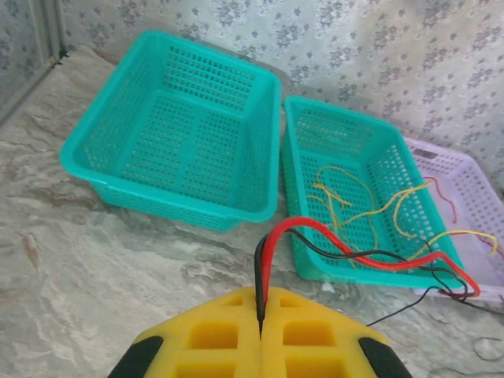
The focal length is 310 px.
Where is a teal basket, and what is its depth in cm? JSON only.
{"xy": [176, 141], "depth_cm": 54.7}
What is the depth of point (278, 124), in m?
0.507
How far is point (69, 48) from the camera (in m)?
0.623
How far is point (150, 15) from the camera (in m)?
0.571
